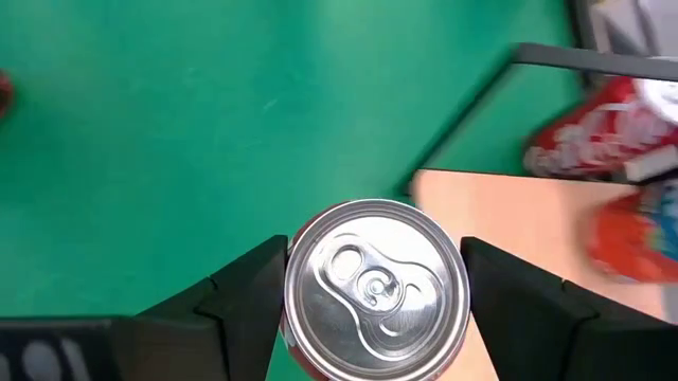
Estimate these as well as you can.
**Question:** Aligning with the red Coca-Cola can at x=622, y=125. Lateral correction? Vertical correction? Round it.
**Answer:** Right by 19 cm, up by 2 cm.

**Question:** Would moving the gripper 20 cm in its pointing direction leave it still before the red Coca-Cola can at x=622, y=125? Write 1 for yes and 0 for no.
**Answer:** 0

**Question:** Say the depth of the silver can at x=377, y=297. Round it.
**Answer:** ~9 cm.

